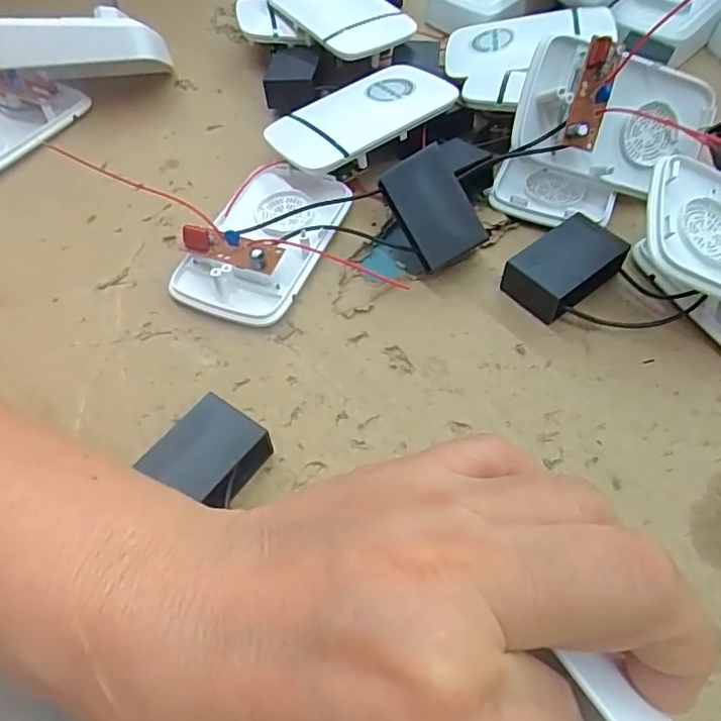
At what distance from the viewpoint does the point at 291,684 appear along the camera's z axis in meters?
0.104

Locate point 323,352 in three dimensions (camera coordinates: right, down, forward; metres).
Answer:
(-0.016, -0.003, 0.244)

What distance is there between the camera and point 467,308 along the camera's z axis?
25.3cm

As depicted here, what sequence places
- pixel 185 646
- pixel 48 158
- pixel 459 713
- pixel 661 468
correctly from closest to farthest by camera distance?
pixel 459 713 → pixel 185 646 → pixel 661 468 → pixel 48 158

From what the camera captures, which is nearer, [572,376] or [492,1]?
[572,376]

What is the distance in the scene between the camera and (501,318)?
249 millimetres

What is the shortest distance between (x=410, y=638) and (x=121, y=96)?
380 millimetres

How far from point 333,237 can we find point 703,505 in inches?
7.32

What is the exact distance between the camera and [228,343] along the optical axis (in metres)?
0.250

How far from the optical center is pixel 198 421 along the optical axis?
0.685 ft

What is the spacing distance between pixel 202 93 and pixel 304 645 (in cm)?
34.9

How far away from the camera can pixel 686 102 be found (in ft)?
0.884

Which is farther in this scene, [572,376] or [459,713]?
[572,376]

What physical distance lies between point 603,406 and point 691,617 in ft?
0.400

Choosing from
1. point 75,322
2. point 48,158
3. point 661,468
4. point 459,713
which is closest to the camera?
point 459,713

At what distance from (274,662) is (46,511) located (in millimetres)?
72

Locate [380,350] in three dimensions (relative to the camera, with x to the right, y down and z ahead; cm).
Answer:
(0.8, -0.4, 24.5)

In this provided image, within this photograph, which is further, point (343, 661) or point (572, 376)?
point (572, 376)

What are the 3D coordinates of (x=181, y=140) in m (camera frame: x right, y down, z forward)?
(-0.104, -0.127, 0.333)

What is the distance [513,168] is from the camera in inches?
11.47

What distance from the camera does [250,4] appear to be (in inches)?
14.67

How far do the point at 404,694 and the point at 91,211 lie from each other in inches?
11.26

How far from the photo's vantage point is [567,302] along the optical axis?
24.2cm
